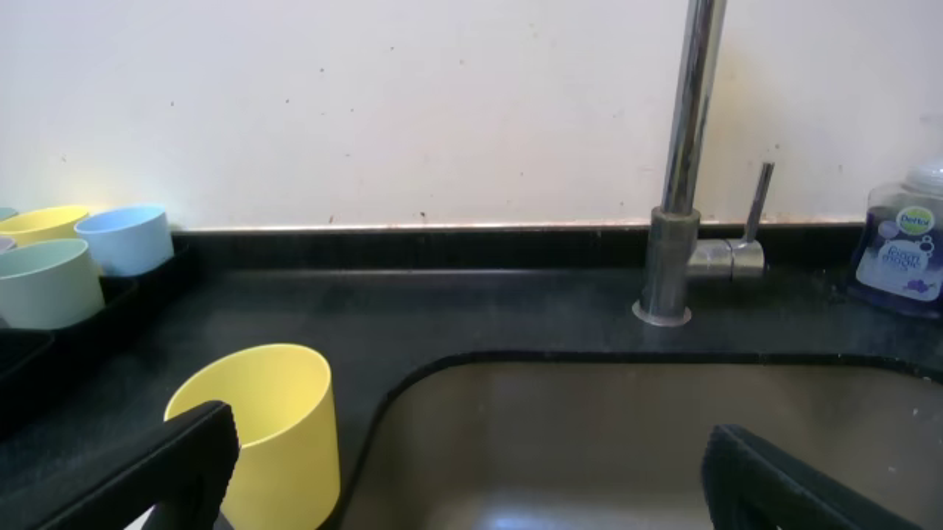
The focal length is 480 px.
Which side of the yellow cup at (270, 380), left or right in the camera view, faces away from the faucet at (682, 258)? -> left
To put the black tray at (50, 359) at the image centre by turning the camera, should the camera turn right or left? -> left
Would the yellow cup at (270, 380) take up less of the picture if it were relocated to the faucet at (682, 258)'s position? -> yes
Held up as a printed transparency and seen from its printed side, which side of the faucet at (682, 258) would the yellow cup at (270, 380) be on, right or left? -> left
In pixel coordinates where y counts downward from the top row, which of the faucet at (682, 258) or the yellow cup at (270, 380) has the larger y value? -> the yellow cup
